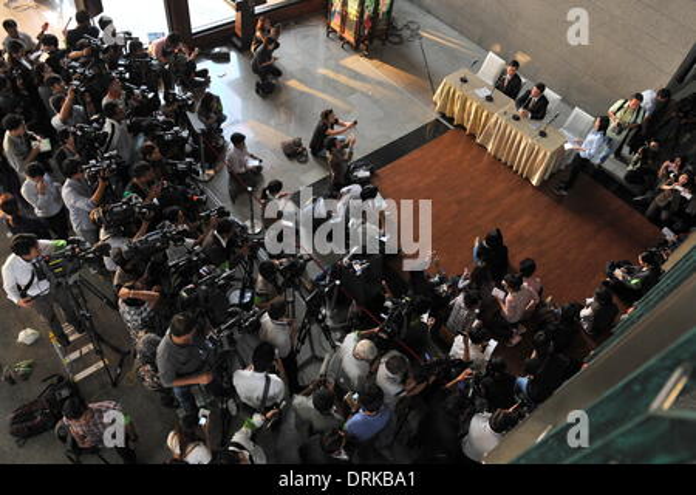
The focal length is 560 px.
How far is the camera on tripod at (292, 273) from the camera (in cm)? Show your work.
Opposite edges: (277, 264), (307, 264)
Real size ≈ 27.5 cm
Apparent size = 307 - 277 = 30 px
Depth = focal length * real size / apparent size = 560 * 27.5 / 30 = 513.3 cm
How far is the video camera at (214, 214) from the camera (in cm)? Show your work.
Opposite edges: (199, 217), (229, 211)
Real size ≈ 31.0 cm
Apparent size = sqrt((229 - 199)^2 + (217 - 211)^2) = 31 px
Depth = focal length * real size / apparent size = 560 * 31.0 / 31 = 560.0 cm
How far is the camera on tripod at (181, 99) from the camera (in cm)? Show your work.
Opposite edges: (163, 98), (194, 101)
Real size ≈ 38.2 cm
Apparent size = sqrt((194 - 163)^2 + (101 - 98)^2) = 31 px
Depth = focal length * real size / apparent size = 560 * 38.2 / 31 = 690.1 cm
